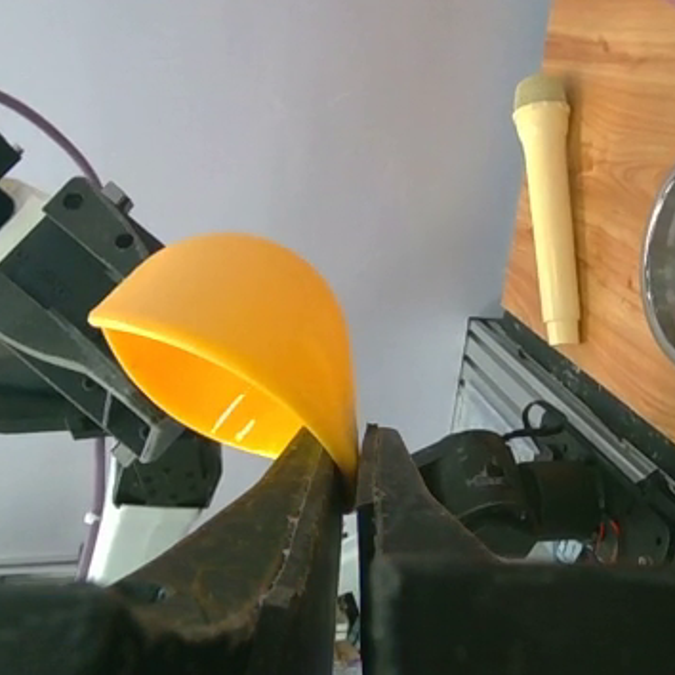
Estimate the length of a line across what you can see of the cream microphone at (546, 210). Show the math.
Physical size ≈ 23.3 cm
Endpoints: (539, 75), (553, 345)
Size in pixels = √((553 - 539)² + (345 - 75)²) = 270 px
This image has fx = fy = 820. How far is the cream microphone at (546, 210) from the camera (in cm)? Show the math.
Depth = focal length · physical size / size in pixels = 820 · 23.3 / 270 = 70.8 cm
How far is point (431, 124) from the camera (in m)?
0.82
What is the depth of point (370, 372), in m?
0.90
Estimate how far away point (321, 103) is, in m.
0.79
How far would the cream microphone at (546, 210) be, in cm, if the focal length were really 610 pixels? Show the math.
Depth = focal length · physical size / size in pixels = 610 · 23.3 / 270 = 52.6 cm
